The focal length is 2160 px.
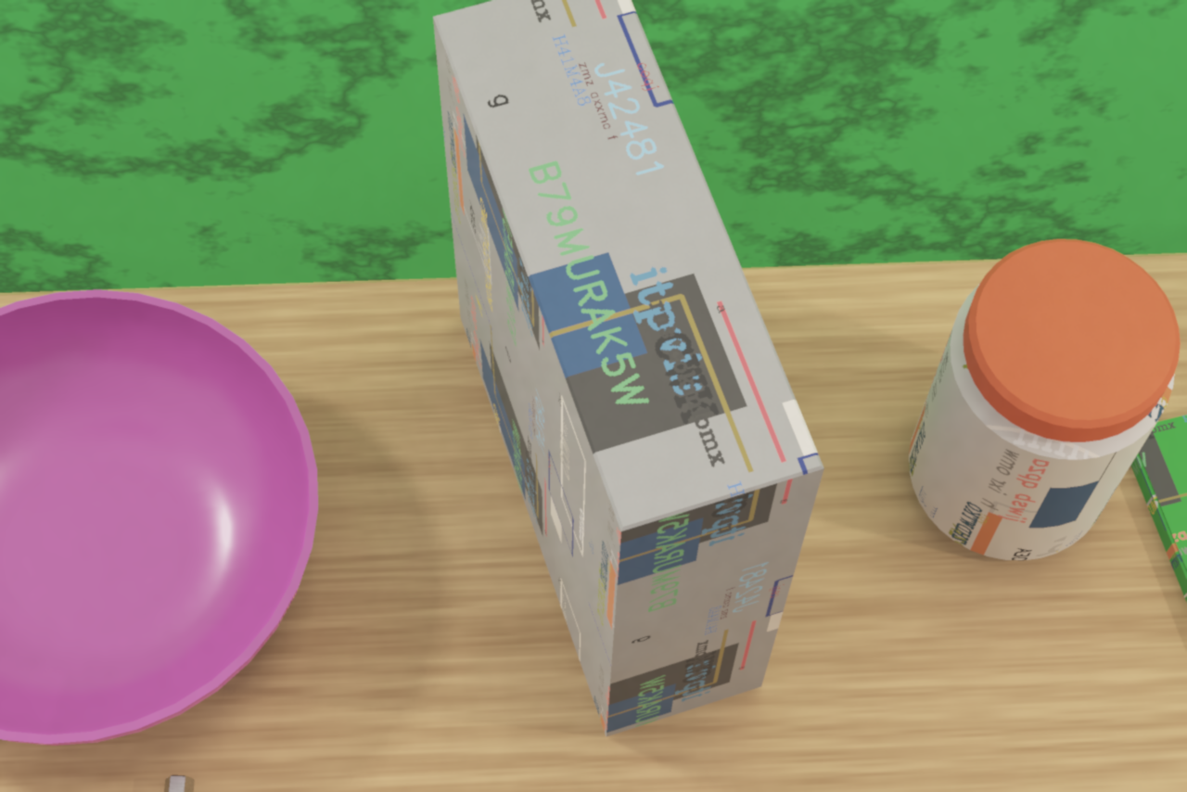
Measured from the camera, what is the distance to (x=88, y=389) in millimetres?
790

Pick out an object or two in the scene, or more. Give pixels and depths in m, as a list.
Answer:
- jar (1043,398): 0.677 m

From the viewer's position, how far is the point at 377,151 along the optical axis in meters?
1.146

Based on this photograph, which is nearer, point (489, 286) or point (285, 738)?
point (489, 286)

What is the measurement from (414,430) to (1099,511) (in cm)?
24.9

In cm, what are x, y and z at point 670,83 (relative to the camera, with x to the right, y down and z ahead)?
(3.9, -15.9, 109.8)

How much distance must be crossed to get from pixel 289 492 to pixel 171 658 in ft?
0.231

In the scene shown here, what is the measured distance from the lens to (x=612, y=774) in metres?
0.745

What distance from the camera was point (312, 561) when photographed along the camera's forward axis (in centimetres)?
77.6

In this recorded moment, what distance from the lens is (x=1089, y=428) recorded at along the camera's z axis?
0.676m

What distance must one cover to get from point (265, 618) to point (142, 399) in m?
0.105

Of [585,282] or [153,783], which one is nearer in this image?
[585,282]

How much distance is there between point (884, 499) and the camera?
0.789 metres

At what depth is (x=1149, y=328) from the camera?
68.8 centimetres

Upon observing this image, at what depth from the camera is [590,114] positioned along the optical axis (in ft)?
2.048

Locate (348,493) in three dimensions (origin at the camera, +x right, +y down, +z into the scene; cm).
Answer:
(-8.9, 3.6, 78.7)

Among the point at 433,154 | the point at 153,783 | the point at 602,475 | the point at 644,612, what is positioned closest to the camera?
the point at 602,475

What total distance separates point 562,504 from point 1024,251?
17.1 cm
